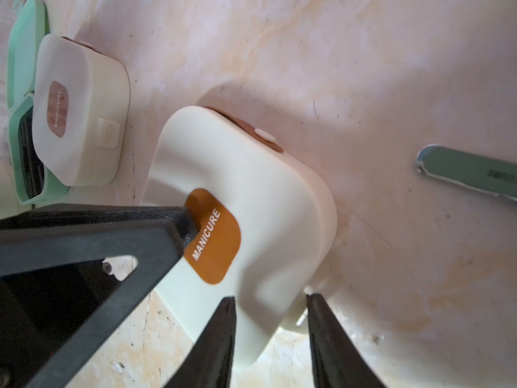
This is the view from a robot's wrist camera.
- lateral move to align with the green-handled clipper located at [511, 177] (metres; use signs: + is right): 0.08
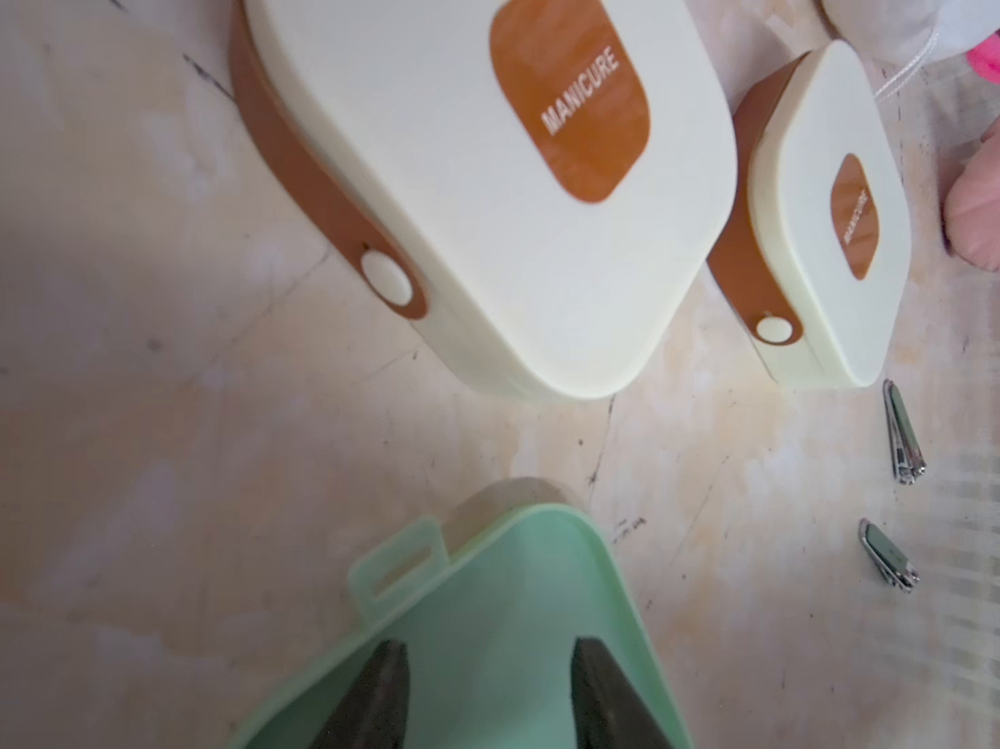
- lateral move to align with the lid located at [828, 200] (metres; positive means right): 0.12
